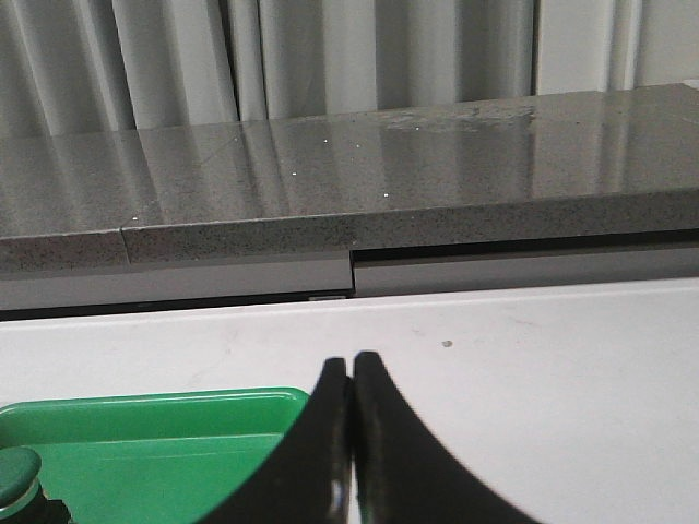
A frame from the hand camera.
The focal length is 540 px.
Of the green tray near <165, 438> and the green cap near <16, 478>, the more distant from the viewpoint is the green tray.
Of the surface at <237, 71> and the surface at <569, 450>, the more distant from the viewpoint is the surface at <237, 71>.
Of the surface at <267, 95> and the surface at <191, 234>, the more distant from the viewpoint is the surface at <267, 95>.
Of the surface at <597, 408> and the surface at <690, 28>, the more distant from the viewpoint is the surface at <690, 28>.
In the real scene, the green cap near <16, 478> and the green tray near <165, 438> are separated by 134 millimeters, point to point.
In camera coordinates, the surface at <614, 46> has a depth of 1016 millimeters.
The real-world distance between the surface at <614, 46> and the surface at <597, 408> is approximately 860 millimeters.
